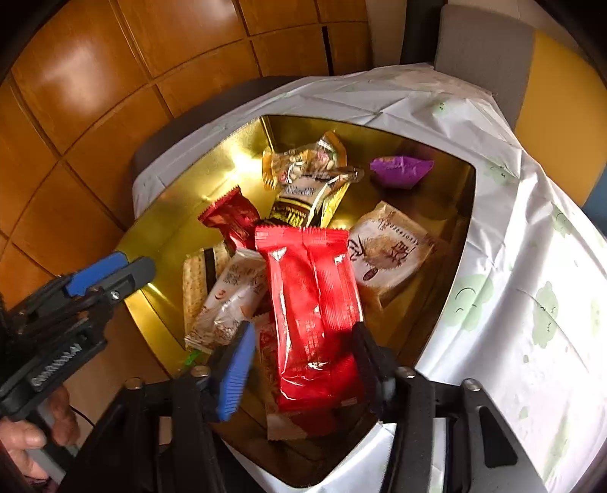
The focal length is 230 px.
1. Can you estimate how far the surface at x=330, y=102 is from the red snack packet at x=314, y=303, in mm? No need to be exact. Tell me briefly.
Roughly 401 mm.
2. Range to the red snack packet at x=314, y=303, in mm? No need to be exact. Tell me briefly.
Roughly 126 mm.
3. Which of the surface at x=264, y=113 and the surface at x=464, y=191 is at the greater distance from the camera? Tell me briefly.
The surface at x=264, y=113, by depth.
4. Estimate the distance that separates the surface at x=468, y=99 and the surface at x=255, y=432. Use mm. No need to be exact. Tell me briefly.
About 581 mm, straight-line.
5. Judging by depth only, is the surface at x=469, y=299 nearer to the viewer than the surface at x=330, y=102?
Yes
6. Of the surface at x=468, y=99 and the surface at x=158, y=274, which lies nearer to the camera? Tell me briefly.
It's the surface at x=158, y=274.
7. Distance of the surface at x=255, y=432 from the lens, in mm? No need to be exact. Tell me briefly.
I'd say 131 mm.
